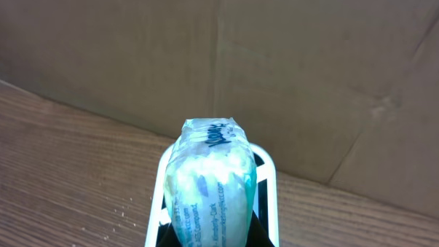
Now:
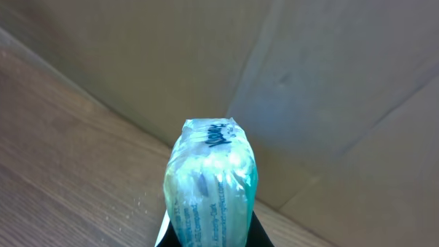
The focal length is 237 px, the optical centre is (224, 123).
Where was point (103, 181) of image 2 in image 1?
[68, 193]
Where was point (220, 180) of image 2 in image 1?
moved
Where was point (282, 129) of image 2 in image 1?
[313, 27]
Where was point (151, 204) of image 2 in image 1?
[141, 211]
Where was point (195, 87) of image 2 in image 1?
[165, 14]
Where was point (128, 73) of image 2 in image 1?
[76, 36]
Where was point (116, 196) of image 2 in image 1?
[87, 210]
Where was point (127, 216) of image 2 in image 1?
[107, 236]
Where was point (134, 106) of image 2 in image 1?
[100, 90]
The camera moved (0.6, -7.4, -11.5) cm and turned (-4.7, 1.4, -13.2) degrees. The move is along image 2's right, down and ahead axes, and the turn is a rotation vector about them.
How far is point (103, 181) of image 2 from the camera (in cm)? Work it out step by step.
Match in image 1: (68, 193)
Lens distortion: small
Corrected for the turn = (68, 193) rotated by (4.7, -1.4, 13.2) degrees = (52, 136)
Parallax in x = 52 − 103 = -51 px
Pixels from centre = 52 − 224 = -172 px
Depth = (focal length × move right − pixels from centre × move ahead) / parallax = (237 × 0.6 − (-172) × (-11.5)) / (-51) = (142.2 − 1978) / (-51) = -1835.8 / (-51) = 36.0 cm
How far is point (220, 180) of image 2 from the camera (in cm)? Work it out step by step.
Match in image 1: it moved, so can't triangulate
Depth ≈ 6.5 cm
